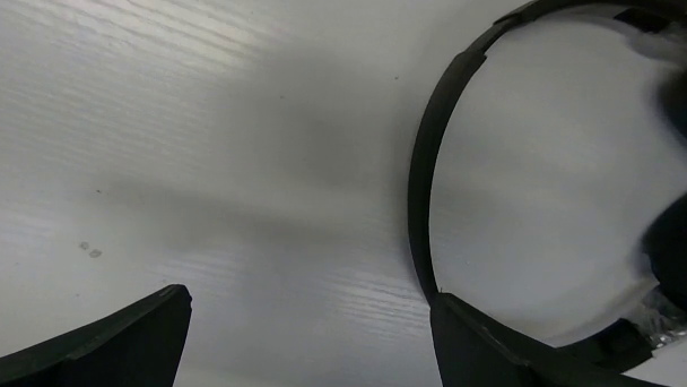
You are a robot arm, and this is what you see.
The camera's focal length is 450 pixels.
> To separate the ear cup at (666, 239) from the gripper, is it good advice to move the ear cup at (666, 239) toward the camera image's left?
no
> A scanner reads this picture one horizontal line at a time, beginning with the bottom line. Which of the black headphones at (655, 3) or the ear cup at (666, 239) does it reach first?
the ear cup
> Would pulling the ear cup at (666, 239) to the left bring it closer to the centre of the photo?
yes
